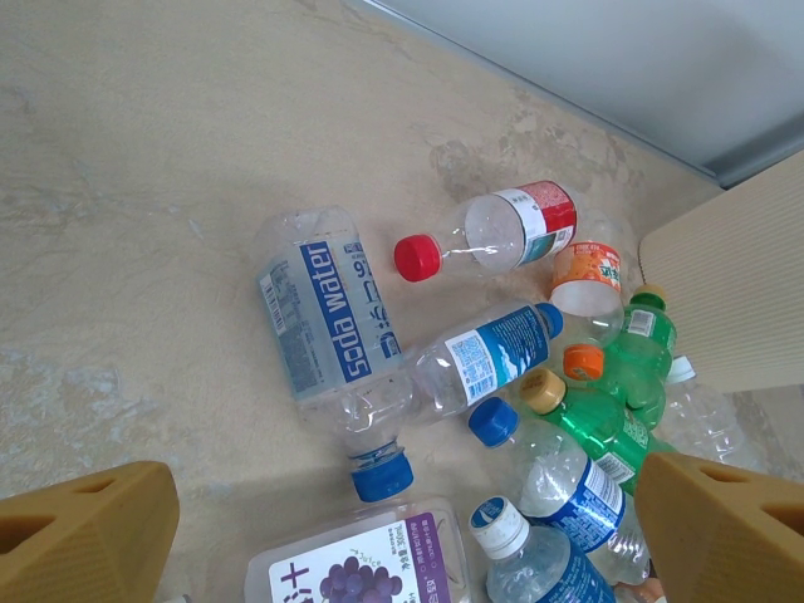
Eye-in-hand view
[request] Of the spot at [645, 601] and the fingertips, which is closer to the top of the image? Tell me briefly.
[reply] The fingertips are nearer the top of the image than the spot at [645, 601].
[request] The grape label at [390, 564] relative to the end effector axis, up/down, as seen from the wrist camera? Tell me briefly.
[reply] Around 15.3 cm down, I think.
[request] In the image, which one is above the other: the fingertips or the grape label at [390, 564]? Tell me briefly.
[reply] The fingertips appear above the grape label at [390, 564] in the image.
